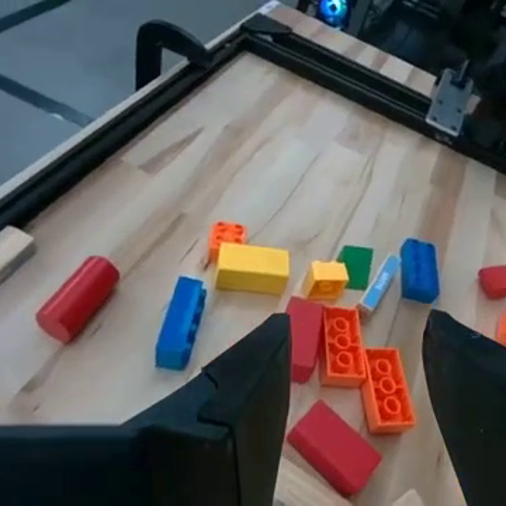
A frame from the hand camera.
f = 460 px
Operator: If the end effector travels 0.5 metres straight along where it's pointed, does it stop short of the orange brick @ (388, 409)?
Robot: no
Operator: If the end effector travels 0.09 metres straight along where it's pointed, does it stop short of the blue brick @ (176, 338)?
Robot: yes
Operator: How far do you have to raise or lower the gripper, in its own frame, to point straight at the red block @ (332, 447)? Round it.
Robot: Shift 7 inches down.
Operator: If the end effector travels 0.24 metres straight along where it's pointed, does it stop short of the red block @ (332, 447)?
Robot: no
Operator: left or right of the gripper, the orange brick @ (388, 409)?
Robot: Pretty sure it's right.
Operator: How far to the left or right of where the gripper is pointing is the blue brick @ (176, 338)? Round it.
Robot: Should be 4 inches to the left.
